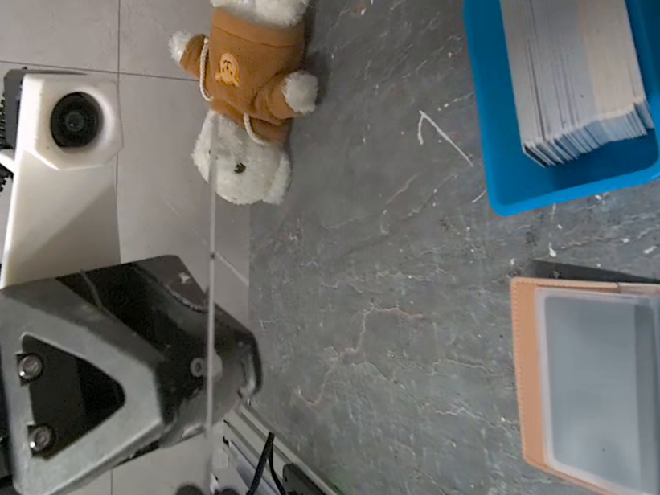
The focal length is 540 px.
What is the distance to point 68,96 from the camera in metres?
0.179

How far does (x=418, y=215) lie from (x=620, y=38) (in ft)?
0.683

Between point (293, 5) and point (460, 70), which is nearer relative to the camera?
point (460, 70)

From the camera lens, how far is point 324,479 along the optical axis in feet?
1.934

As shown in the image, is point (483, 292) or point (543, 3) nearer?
point (543, 3)

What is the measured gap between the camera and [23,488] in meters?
0.152

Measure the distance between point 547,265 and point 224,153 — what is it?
364mm

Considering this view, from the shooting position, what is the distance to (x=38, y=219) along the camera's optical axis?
0.570 feet

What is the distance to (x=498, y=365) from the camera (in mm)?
397

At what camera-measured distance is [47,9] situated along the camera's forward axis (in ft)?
2.169

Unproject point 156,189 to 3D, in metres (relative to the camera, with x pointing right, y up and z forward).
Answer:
(-0.261, 0.081, 0.759)

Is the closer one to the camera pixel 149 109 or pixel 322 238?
pixel 322 238

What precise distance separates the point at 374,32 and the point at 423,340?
25.7 centimetres

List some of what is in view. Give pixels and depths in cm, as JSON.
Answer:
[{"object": "blue tray", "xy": [480, 72], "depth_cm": 34.7}]

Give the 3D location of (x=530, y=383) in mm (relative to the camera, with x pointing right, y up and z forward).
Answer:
(112, -74, 362)

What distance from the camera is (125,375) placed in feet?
0.436

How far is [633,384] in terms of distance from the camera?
0.311 m

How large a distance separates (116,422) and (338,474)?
467 millimetres
